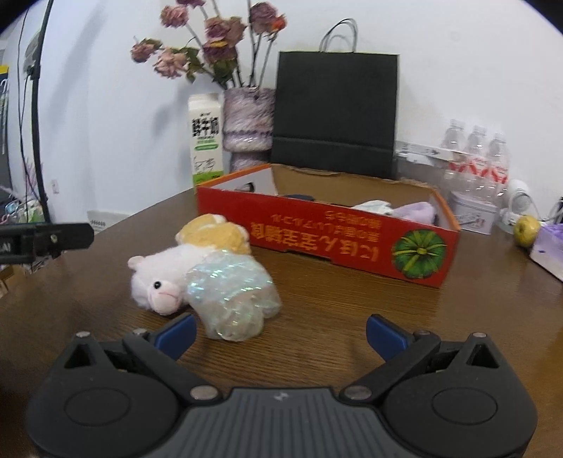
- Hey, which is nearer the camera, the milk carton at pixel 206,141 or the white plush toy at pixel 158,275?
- the white plush toy
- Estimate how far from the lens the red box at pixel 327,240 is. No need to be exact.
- about 285 millimetres
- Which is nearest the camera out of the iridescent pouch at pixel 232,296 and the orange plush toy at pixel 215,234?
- the iridescent pouch
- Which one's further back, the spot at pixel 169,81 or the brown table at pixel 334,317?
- the spot at pixel 169,81
